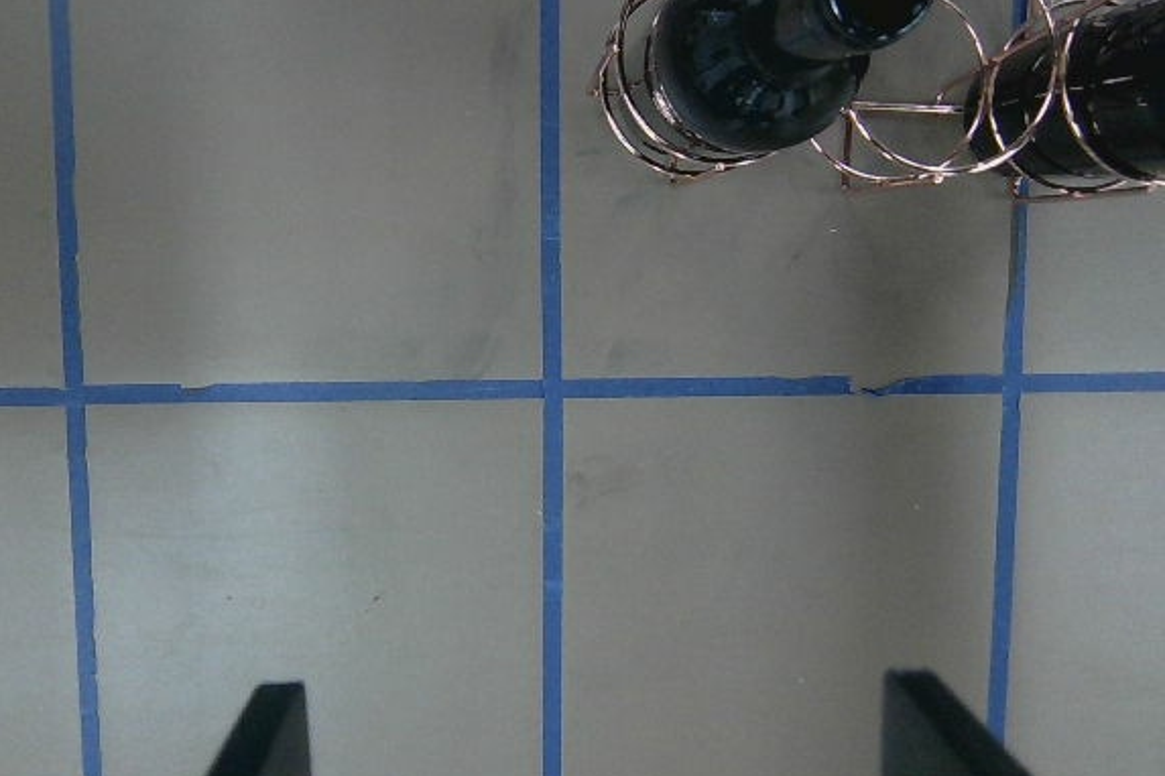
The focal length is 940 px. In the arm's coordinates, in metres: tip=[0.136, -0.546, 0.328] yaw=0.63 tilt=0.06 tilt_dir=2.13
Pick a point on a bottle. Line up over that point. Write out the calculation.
Bottle: at (769, 29)
Going straight down, the gripper lands at: (542, 443)
Error right in the picture ~ 0.063 m
Error up in the picture ~ 0.146 m
Picture right, in the arm's axes = (cos(yaw), sin(yaw)) = (cos(0.63), sin(0.63)) = (0.808, 0.589)
Picture up, in the arm's axes = (-sin(yaw), cos(yaw)) = (-0.589, 0.808)
Move = error right * picture right + error up * picture up = 0.063 * (0.808, 0.589) + 0.146 * (-0.589, 0.808) = (-0.035, 0.155) m
Goal = tip + move = (0.136, -0.546) + (-0.035, 0.155) = (0.101, -0.391) m
Length of the move = sqrt((-0.035)**2 + 0.155**2) = 0.159 m
Already lined up (within 0.02 m)? 0.159 >= 0.02, so no
